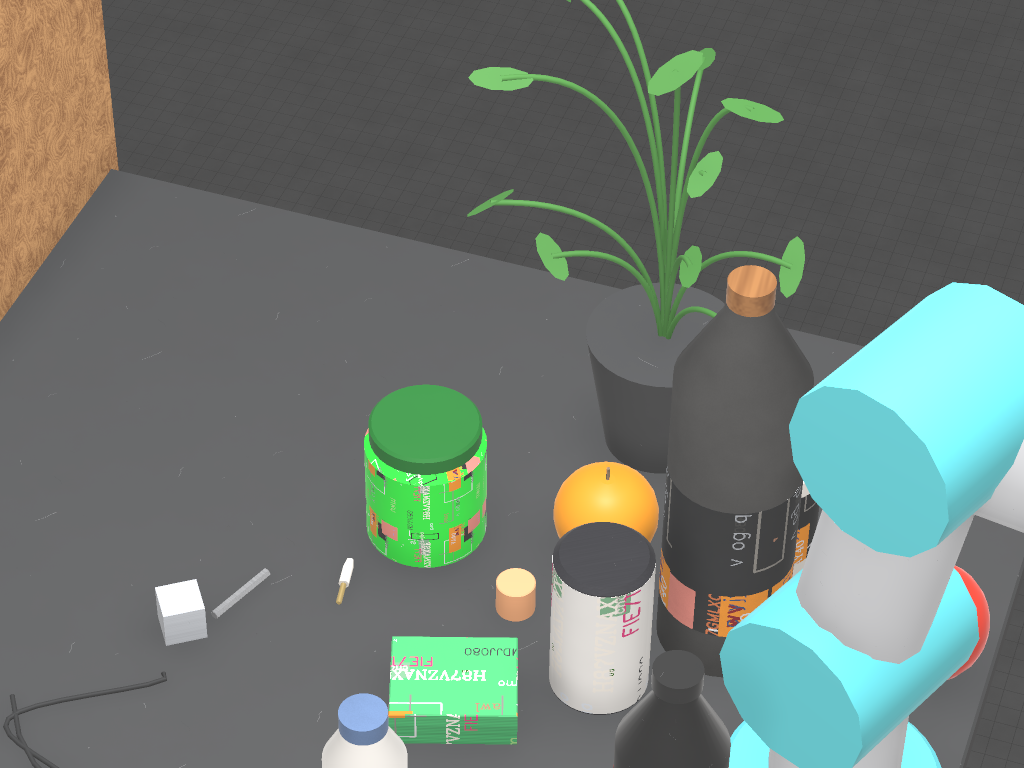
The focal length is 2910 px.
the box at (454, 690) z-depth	1.89 m
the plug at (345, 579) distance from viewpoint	1.99 m
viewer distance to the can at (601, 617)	1.85 m
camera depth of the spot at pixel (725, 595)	1.89 m
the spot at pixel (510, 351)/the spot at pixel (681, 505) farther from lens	the spot at pixel (510, 351)
